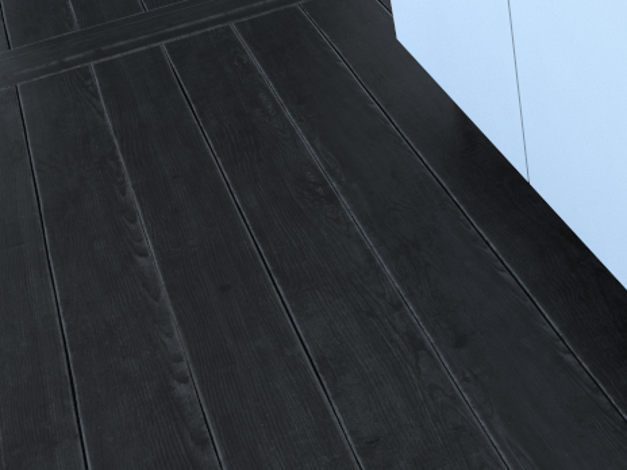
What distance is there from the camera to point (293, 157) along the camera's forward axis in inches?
90.2

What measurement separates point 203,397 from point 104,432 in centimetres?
15

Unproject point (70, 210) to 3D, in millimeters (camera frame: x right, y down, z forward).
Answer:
(-455, -50, 2285)

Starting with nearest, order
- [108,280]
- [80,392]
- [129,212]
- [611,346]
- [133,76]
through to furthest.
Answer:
[611,346], [80,392], [108,280], [129,212], [133,76]

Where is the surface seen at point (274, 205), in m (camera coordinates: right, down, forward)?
(-0.07, -0.05, 2.17)

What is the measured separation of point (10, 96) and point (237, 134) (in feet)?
2.08

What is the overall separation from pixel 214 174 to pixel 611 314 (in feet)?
2.80

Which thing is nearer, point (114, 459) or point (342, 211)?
point (114, 459)

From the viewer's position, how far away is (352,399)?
1.73 meters

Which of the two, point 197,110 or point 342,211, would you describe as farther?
point 197,110

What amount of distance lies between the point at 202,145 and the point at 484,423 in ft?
3.20

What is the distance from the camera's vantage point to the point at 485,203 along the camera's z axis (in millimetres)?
2052

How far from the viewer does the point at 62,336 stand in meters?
1.99

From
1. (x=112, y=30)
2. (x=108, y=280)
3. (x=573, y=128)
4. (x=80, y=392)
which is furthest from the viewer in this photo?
(x=112, y=30)

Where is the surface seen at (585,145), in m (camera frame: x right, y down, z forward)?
(0.37, -0.12, 1.59)

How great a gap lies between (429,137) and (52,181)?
2.45 feet

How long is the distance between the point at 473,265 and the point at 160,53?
1152 millimetres

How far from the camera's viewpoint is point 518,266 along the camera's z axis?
1899 millimetres

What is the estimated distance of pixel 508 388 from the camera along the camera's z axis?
1689mm

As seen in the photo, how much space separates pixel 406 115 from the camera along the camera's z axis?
234 centimetres

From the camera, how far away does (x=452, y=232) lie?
2.00 m

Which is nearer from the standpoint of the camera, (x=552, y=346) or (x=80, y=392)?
(x=552, y=346)

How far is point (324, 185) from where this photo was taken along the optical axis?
7.19 feet
